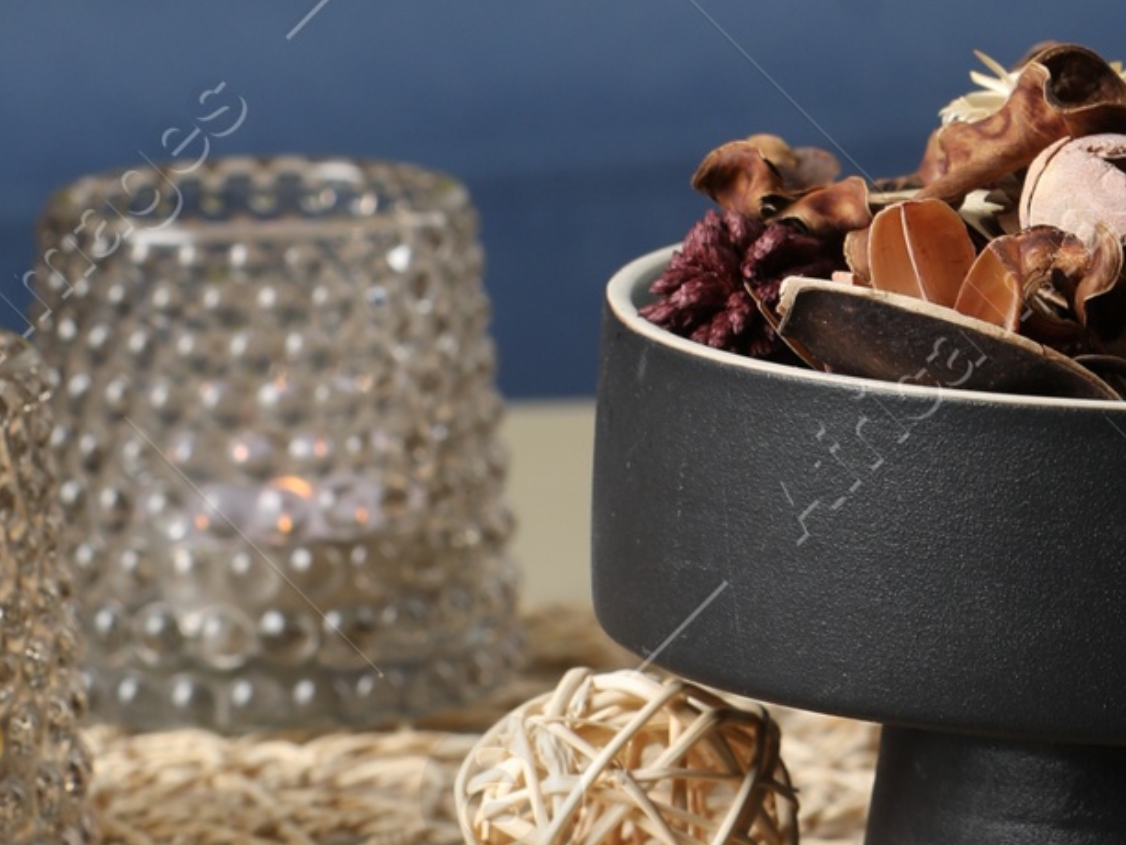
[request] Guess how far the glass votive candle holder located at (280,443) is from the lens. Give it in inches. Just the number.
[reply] 45.6
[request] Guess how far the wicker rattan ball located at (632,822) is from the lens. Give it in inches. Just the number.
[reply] 39.9
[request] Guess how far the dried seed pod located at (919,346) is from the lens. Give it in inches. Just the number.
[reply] 38.5
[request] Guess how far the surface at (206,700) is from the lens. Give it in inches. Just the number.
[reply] 45.6
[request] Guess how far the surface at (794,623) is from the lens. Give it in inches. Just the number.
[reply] 38.4
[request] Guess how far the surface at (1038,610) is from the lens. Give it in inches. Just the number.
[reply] 37.8
